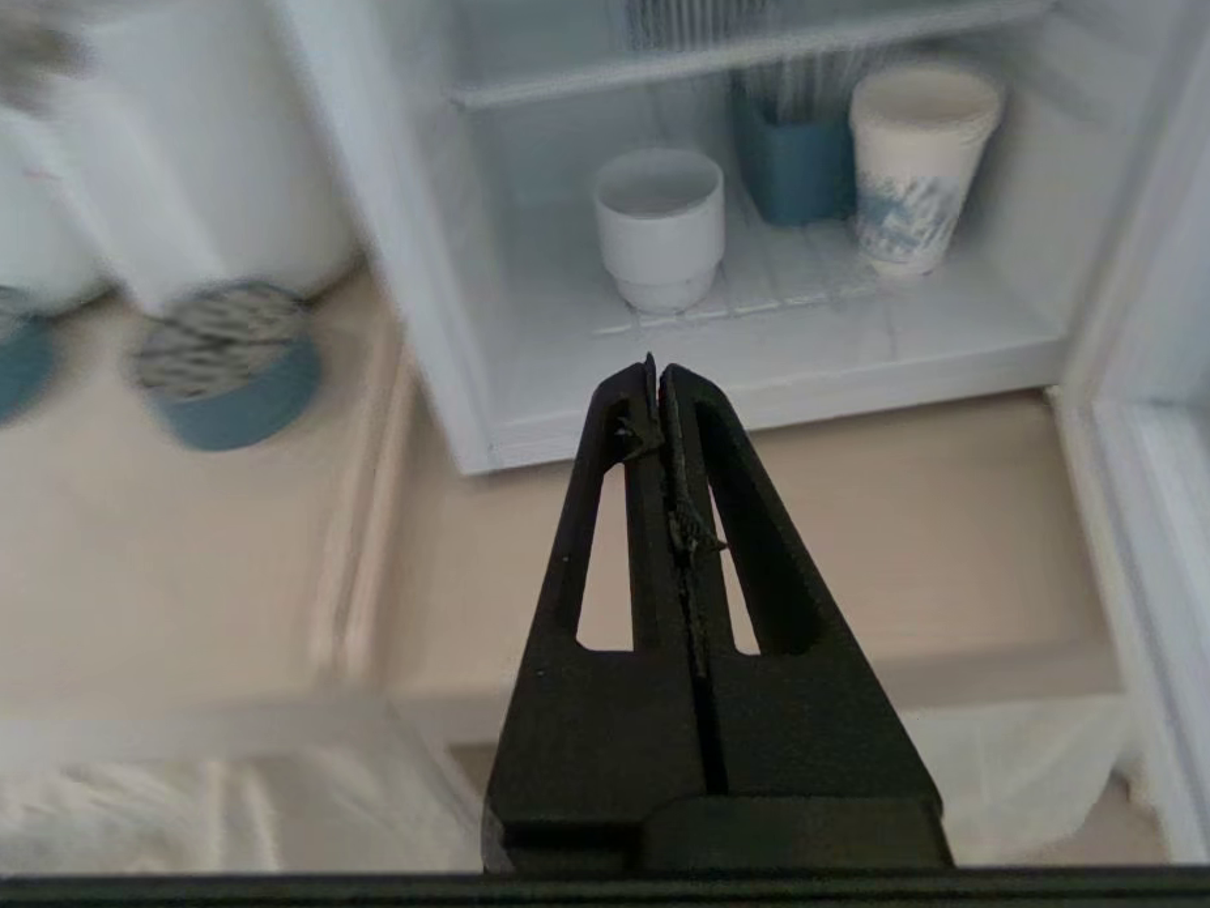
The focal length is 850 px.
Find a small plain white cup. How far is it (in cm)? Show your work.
Location: (659, 227)
Opposite edges: (657, 148), (662, 314)
Span in pixels = √((662 - 657)² + (314 - 148)²) = 166 px
Actual span ≈ 9.4 cm
Depth = focal length · actual span / span in pixels = 850 · 9.4 / 166 = 48.1 cm
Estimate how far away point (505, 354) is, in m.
0.487
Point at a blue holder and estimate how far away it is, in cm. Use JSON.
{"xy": [793, 163], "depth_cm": 49.4}
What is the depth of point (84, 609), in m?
0.501
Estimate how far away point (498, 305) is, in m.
0.488
